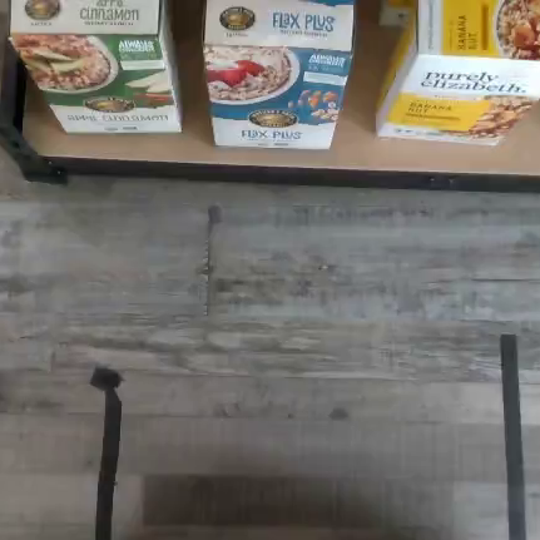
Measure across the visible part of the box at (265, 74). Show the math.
True span: about 12.3 cm
Edge pixels: (206, 74), (347, 74)
Apparent span = 347 - 206 = 141 px
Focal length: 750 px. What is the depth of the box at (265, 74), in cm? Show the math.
Depth = focal length * true span / apparent span = 750 * 12.3 / 141 = 65.4 cm
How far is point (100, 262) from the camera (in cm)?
88.8
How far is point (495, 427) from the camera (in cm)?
86.3
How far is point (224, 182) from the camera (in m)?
0.898
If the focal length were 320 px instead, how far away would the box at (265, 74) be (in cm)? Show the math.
Depth = focal length * true span / apparent span = 320 * 12.3 / 141 = 27.9 cm
